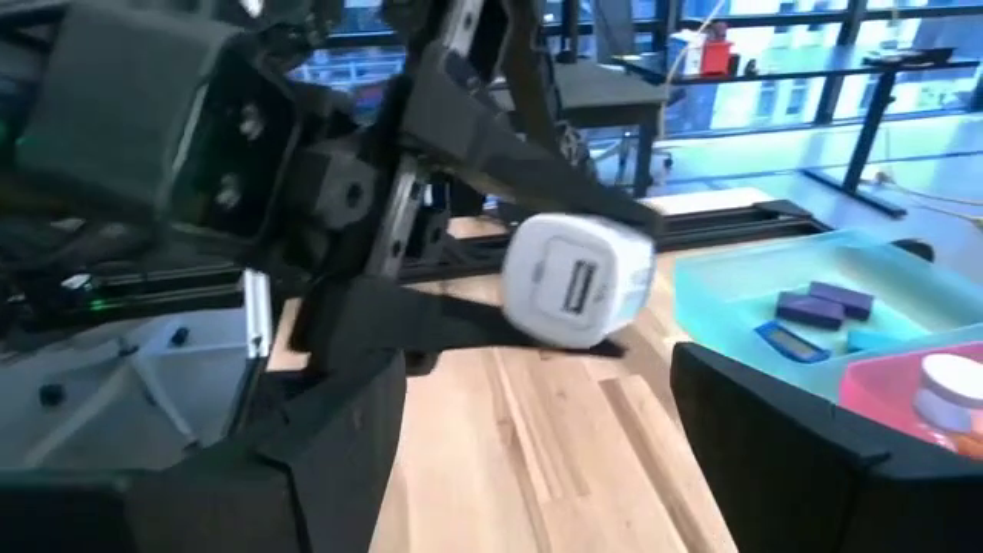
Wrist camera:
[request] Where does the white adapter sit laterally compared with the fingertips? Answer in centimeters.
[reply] right 0.7 centimeters
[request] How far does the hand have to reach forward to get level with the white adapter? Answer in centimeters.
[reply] roughly 1.4 centimeters
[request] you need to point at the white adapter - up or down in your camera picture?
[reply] up
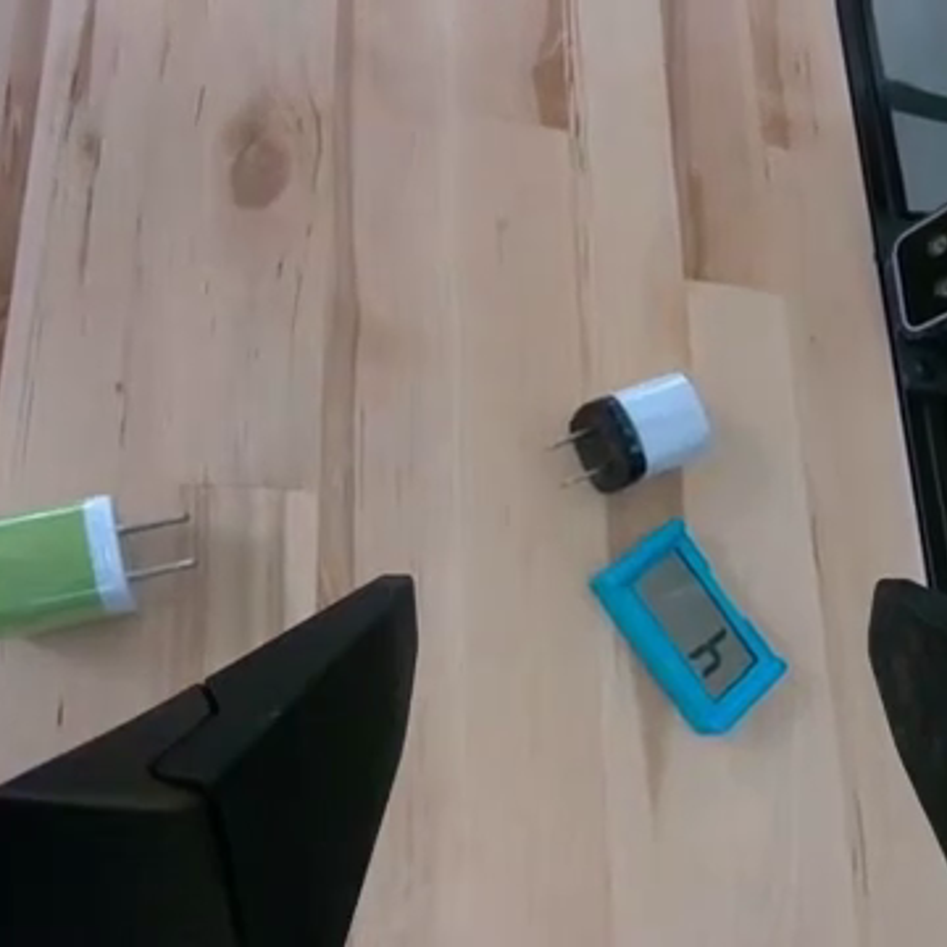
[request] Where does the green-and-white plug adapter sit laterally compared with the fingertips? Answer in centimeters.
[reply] left 13.5 centimeters
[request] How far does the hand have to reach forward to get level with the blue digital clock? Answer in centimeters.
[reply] roughly 14.3 centimeters
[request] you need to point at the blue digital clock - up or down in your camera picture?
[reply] down
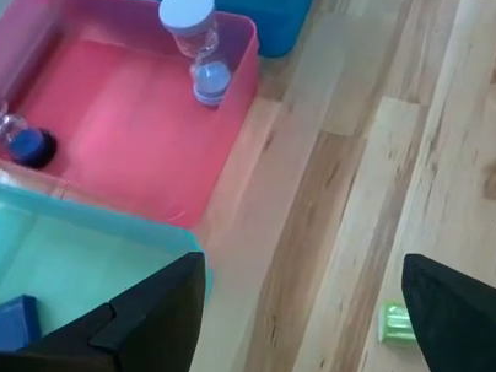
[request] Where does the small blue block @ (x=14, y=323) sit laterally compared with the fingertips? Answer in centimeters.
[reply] left 21.6 centimeters
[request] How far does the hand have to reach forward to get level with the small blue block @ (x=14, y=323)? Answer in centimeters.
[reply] roughly 17.2 centimeters
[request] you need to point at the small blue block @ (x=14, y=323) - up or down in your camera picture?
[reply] down
